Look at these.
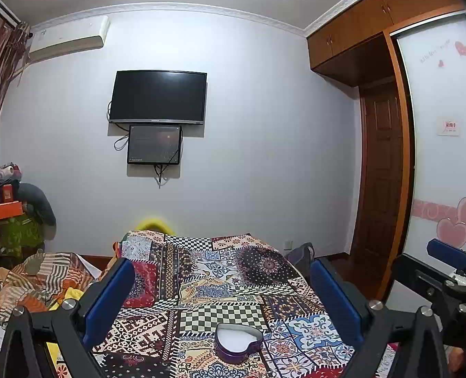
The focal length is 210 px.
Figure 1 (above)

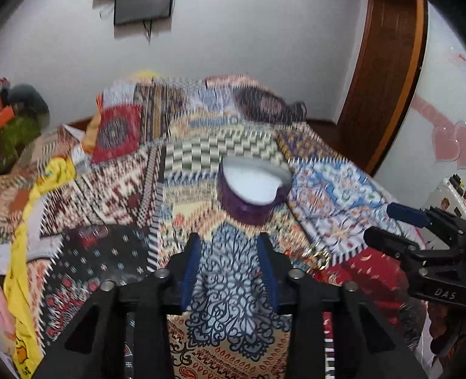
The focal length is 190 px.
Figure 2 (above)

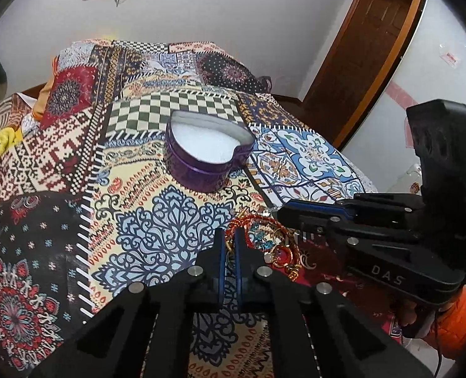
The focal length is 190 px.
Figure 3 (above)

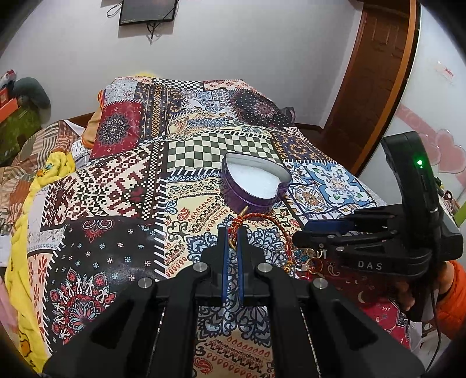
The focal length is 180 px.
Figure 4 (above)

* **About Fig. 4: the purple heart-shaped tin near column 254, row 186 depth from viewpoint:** 0.7 ft.
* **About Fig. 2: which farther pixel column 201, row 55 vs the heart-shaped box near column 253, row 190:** Pixel column 201, row 55.
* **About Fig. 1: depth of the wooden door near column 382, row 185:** 5.7 ft.
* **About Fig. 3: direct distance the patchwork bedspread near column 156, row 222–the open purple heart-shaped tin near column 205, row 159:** 0.2 ft.
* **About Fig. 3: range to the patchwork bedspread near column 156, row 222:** 0.5 ft.
